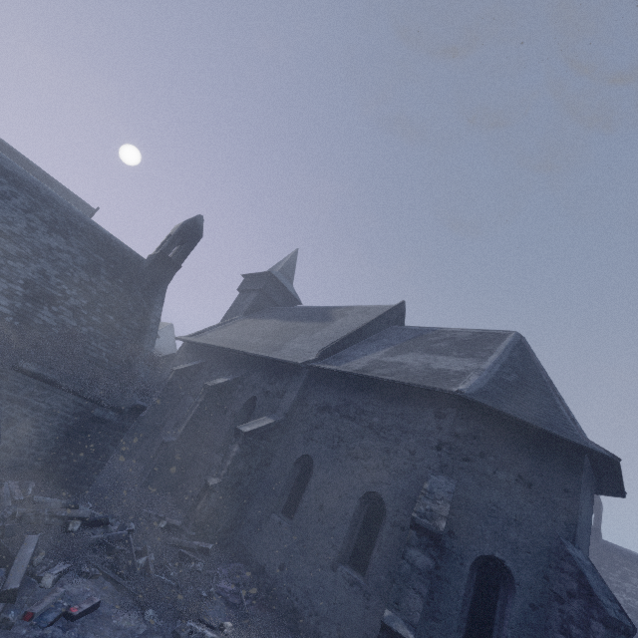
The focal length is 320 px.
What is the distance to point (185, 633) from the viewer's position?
6488 mm

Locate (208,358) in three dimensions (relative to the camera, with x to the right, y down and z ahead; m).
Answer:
(-6.52, 2.33, 18.89)

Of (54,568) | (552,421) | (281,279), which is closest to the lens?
(54,568)

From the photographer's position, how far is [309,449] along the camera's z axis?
11.1 meters

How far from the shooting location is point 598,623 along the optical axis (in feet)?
20.6

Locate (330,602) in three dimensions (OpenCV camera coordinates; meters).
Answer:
(0.29, 7.10, 7.98)

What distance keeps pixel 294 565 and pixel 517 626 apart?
215 inches

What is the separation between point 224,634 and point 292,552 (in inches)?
104

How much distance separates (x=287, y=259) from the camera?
29469 millimetres

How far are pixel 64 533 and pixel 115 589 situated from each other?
184 centimetres

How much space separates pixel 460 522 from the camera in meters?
7.75

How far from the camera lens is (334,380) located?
12.3 m

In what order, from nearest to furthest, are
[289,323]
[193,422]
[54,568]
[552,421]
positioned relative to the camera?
[54,568] < [552,421] < [193,422] < [289,323]

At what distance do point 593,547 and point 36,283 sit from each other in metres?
42.7

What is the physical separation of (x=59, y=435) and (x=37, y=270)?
572 centimetres

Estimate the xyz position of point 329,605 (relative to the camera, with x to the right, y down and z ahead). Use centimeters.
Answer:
(26, 715, 796)

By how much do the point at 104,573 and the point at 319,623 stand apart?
5178mm

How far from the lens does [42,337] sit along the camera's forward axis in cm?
943

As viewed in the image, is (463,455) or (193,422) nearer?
(463,455)

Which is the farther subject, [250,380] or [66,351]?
[250,380]

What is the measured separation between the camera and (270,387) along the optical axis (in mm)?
13797

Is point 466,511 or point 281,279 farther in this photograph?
point 281,279

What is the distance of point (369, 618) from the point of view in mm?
7324
